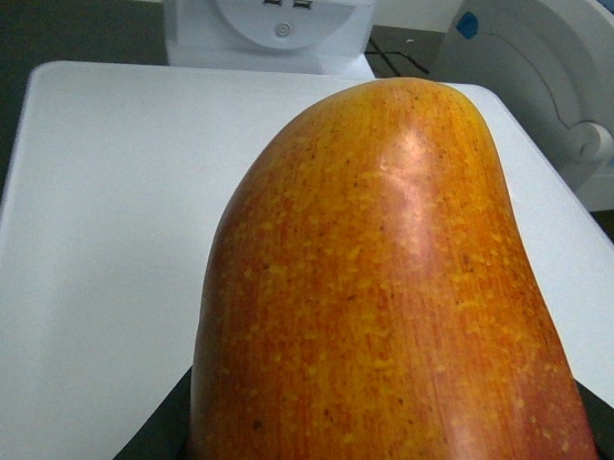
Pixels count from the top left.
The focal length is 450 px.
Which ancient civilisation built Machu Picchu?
The Inca
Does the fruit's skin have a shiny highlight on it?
Yes, it does.
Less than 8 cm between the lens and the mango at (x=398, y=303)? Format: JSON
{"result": true}
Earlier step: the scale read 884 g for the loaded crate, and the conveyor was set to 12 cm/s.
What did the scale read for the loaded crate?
884 g
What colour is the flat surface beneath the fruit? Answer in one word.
White
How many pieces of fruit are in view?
There is one piece of fruit in view.
